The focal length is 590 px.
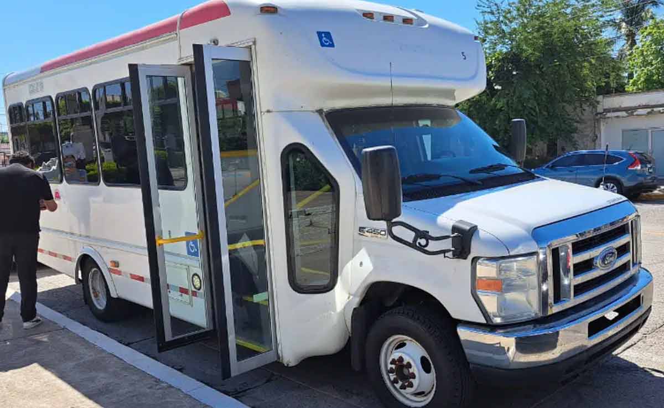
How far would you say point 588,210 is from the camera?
12.6 feet

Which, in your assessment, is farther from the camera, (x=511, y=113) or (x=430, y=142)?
(x=511, y=113)

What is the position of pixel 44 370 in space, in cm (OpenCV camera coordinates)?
(-247, 143, 507)

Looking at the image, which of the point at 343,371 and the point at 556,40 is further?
the point at 556,40

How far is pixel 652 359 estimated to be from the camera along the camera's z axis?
4.72 m

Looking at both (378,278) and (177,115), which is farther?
(177,115)

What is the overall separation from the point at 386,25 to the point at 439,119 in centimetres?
85

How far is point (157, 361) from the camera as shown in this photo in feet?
17.2

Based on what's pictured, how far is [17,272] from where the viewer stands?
20.5 feet

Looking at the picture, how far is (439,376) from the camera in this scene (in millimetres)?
3615

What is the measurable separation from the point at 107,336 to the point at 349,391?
2993 mm

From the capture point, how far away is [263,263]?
14.3ft

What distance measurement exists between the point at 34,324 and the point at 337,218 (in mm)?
4057

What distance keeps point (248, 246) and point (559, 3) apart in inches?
877

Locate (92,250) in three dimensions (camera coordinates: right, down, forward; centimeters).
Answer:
(-260, 51, 641)

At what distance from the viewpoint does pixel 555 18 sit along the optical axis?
22.6 meters

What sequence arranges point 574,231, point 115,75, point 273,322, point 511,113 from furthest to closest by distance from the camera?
point 511,113, point 115,75, point 273,322, point 574,231

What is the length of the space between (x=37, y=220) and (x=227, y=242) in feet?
10.6

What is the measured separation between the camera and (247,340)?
4.37 metres

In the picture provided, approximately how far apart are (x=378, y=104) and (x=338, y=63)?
480mm

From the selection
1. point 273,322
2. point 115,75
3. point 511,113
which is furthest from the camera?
point 511,113

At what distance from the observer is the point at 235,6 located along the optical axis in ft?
13.8

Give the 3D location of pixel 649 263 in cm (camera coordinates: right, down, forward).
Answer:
(429, 81, 795)
